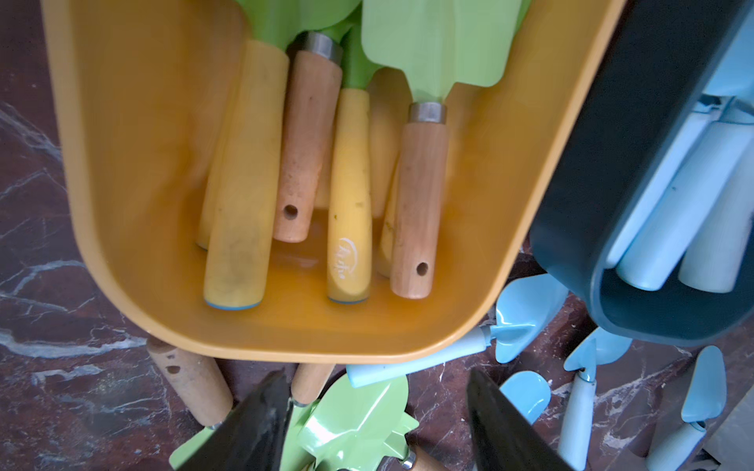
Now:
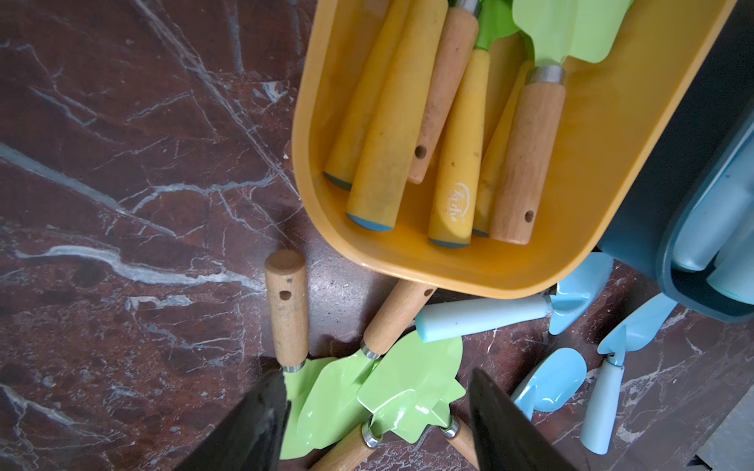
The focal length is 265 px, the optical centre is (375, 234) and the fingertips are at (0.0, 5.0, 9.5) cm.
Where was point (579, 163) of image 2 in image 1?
[484, 197]
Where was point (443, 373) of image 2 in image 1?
[389, 409]
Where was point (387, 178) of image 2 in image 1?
[232, 257]
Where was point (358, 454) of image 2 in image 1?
out of view
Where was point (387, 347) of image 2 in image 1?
[314, 397]
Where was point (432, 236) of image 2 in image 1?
[329, 294]
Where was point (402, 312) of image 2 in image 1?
[319, 364]
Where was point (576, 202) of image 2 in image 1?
[481, 242]
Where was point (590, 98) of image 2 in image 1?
[496, 120]
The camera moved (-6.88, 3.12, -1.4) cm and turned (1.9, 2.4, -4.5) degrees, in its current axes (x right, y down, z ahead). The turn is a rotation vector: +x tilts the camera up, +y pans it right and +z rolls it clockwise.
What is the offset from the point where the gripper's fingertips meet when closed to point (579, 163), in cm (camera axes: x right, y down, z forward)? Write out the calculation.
Match in image 1: (484, 197)
Lens distortion: small
Corrected for the turn = (484, 197) rotated by (-1.9, -2.4, 4.5) degrees = (473, 214)
Shift in x = 473 - 579 = -106 px
Pixels from centre = 473 - 375 = 98 px
Depth = (focal length · move right - pixels from centre · move ahead) / shift = (265 · (-6.88) - 98 · (-1.4)) / (-106) = (-1823.2 - (-137.2)) / (-106) = -1686 / (-106) = 15.9 cm
Right of the camera ≈ 12.3 cm
Down from the camera ≈ -4.0 cm
Offset = (right, down, depth) - fingertips = (12.3, -4.0, 15.9) - (0.0, 5.0, 9.5) = (12.3, -9.0, 6.4) cm
Between the fingers? no
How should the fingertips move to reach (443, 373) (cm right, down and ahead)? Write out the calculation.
Match in image 1: (389, 409)
Lens distortion: small
Corrected for the turn = (389, 409) rotated by (-1.9, -2.4, 4.5) degrees = (364, 422)
Shift in x = 364 - 443 = -79 px
Pixels from centre = 364 - 375 = -11 px
Depth = (focal length · move right - pixels from centre · move ahead) / shift = (265 · (-6.88) - (-11) · (-1.4)) / (-79) = (-1823.2 - 15.4) / (-79) = -1838.6 / (-79) = 23.3 cm
Right of the camera ≈ 6.0 cm
Down from the camera ≈ 11.5 cm
Offset = (right, down, depth) - fingertips = (6.0, 11.5, 23.3) - (0.0, 5.0, 9.5) = (6.0, 6.5, 13.8) cm
Between the fingers? no
